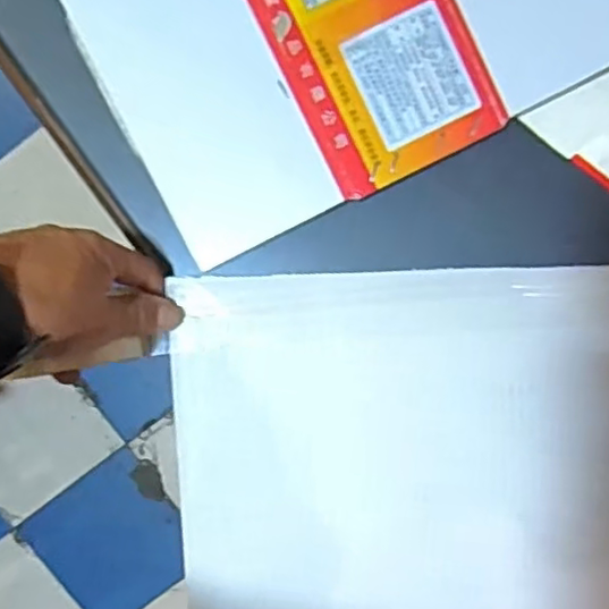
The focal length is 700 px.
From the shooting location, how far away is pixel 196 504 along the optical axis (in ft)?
1.428

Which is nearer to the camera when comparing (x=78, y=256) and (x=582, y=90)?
(x=78, y=256)

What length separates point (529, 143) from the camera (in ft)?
1.491

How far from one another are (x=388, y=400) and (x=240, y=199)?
15.6 centimetres

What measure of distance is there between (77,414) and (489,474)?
0.937 meters

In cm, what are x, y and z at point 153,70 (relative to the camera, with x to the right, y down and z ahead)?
(-8.7, -13.5, 46.1)

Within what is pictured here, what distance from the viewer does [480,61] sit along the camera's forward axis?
45.2cm

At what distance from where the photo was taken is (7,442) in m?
1.241

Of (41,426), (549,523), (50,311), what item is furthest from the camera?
(41,426)

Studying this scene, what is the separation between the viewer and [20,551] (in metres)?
1.233

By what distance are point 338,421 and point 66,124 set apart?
250 mm

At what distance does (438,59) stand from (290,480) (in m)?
0.276

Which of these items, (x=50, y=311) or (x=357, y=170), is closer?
(x=50, y=311)

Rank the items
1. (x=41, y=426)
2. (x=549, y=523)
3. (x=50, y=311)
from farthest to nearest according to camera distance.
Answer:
(x=41, y=426), (x=549, y=523), (x=50, y=311)

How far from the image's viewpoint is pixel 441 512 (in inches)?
17.28

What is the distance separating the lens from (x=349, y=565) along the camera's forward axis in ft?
1.430

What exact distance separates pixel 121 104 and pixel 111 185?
48mm

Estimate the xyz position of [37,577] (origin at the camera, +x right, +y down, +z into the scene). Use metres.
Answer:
(-0.460, 0.480, 1.225)

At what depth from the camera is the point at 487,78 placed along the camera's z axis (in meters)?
0.451

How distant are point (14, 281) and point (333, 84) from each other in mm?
221

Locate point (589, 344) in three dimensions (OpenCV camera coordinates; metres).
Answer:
(0.184, 0.026, 0.438)

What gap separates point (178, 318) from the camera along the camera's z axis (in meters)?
0.438

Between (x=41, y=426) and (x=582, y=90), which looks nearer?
(x=582, y=90)
